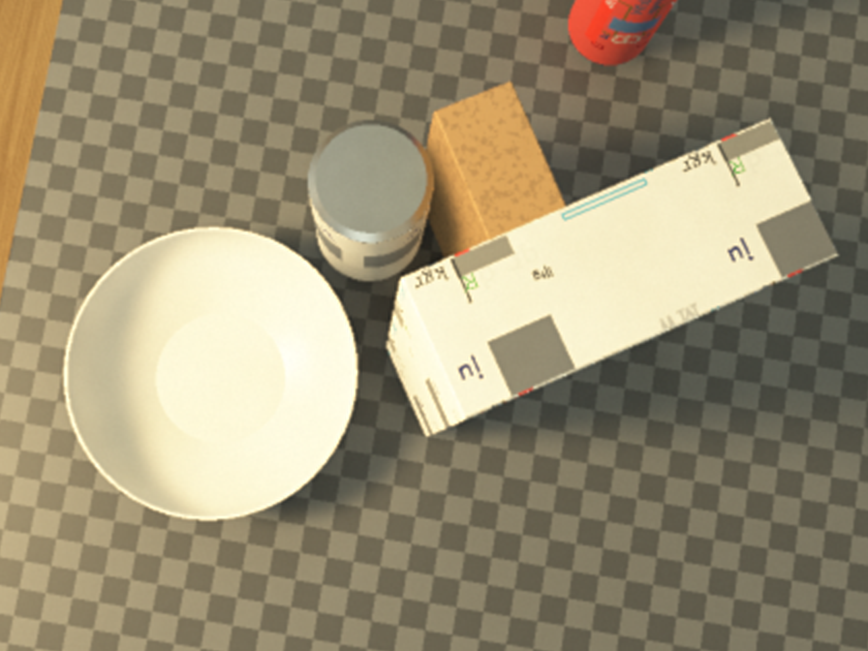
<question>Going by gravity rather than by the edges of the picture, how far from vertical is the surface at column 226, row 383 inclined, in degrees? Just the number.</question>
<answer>90</answer>
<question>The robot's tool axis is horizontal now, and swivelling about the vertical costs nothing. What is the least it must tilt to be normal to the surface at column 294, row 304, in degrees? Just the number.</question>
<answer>57</answer>
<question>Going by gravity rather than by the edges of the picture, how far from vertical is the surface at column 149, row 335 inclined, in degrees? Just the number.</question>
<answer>65</answer>
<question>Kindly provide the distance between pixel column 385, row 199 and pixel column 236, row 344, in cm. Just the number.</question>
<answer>16.2</answer>
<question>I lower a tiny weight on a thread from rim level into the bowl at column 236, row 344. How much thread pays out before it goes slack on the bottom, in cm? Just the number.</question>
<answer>4.5</answer>
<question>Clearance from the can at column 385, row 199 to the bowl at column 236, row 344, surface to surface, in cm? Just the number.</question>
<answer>1.4</answer>
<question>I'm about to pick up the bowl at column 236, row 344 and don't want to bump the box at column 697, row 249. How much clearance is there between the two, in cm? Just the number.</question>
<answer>2.0</answer>
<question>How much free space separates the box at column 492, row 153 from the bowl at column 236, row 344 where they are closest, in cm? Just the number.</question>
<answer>7.3</answer>
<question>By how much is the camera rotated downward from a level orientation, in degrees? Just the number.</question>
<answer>81</answer>
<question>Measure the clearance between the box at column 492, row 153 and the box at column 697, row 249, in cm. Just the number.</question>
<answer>0.6</answer>
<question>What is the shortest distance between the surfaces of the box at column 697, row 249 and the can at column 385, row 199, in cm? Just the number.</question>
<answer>3.9</answer>
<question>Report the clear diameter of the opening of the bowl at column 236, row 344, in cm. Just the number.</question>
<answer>16.8</answer>
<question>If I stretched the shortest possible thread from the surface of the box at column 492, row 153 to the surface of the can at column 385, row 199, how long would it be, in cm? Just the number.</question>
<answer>0.4</answer>
